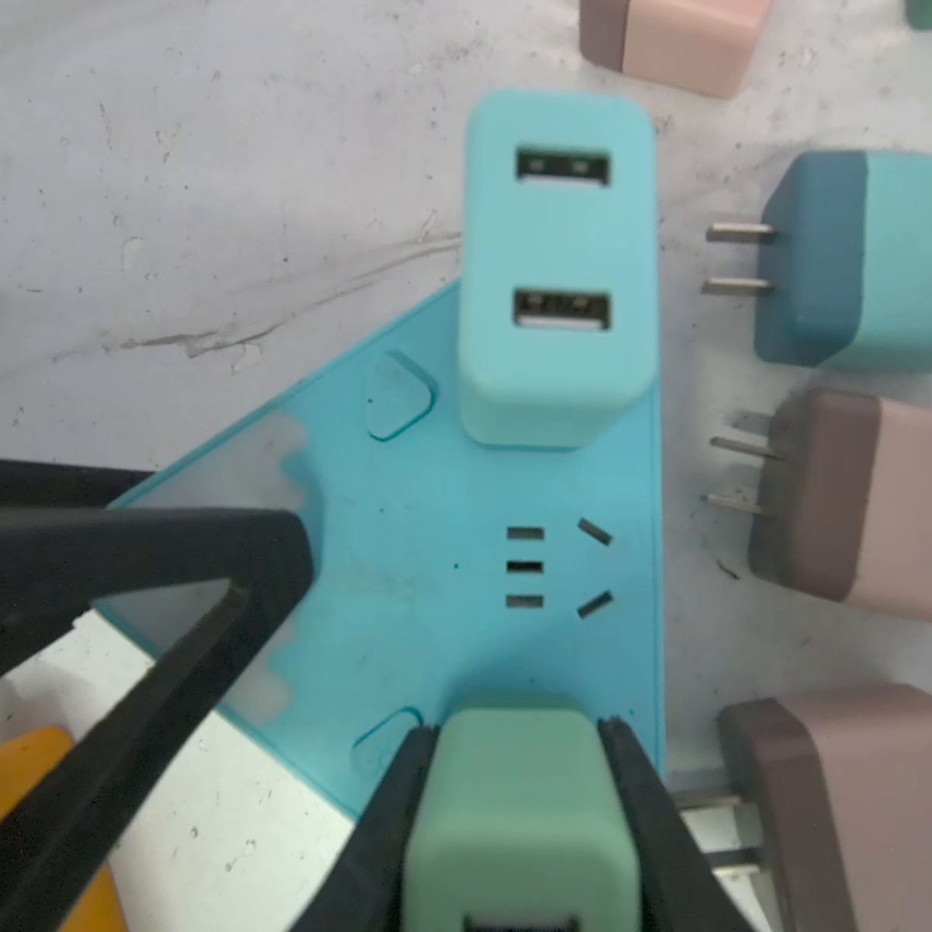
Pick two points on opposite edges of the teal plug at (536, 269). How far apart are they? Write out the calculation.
True span ≈ 2.5 cm
Endpoints: (461, 268), (657, 272)
Span in the image = √((657 − 461)² + (272 − 268)²) = 196 px
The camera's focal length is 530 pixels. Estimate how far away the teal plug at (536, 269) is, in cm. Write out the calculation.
Distance = focal length × true span / span in the image = 530 × 2.5 / 196 = 6.8 cm
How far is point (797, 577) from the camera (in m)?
0.108
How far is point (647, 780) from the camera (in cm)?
7.6
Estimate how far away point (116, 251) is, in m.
0.172
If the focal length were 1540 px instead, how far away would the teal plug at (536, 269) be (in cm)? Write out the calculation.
Distance = focal length × true span / span in the image = 1540 × 2.5 / 196 = 19.6 cm
